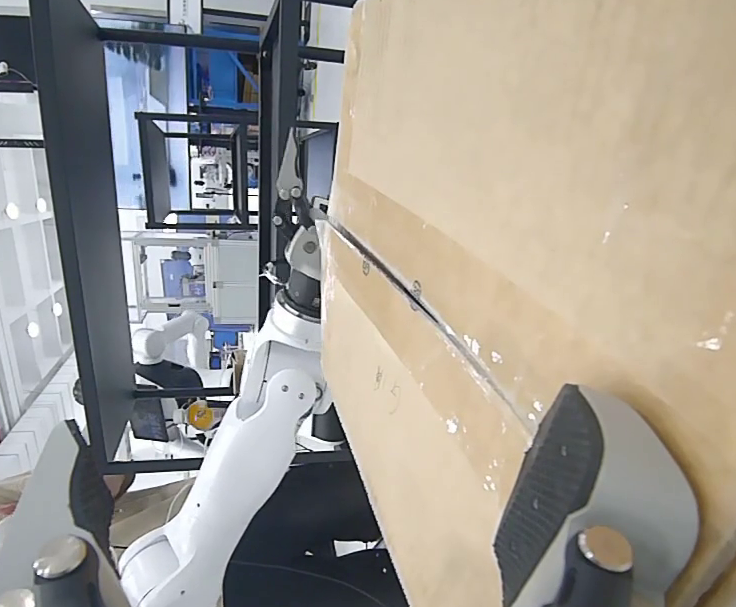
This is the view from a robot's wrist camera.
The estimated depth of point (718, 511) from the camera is 7.4 cm.
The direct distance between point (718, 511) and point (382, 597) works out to 93.1 cm.
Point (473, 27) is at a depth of 15.7 cm.
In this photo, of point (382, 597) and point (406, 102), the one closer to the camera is point (406, 102).
